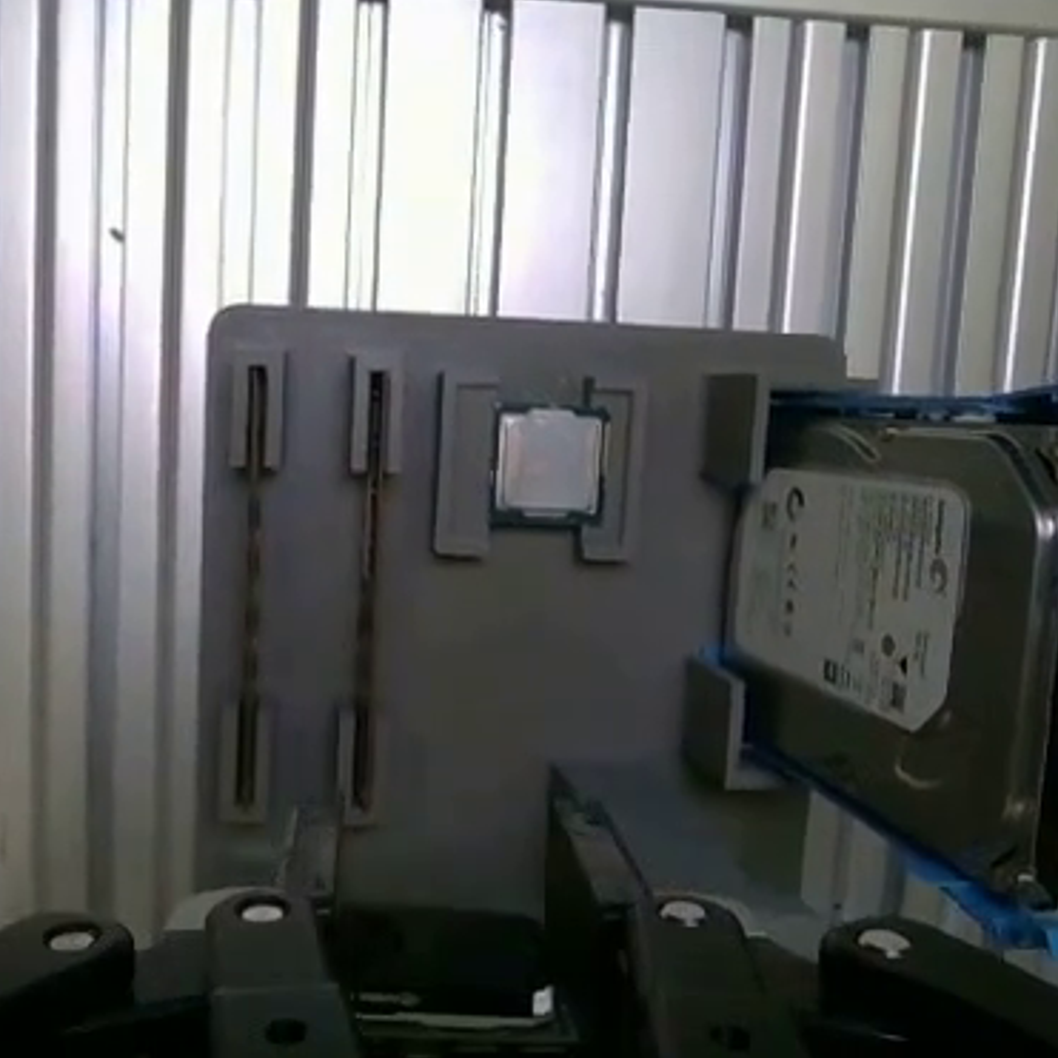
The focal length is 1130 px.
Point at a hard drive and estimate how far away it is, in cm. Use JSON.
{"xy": [928, 651], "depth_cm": 26.2}
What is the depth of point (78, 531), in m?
0.36
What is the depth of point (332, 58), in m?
0.35
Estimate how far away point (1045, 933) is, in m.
0.22
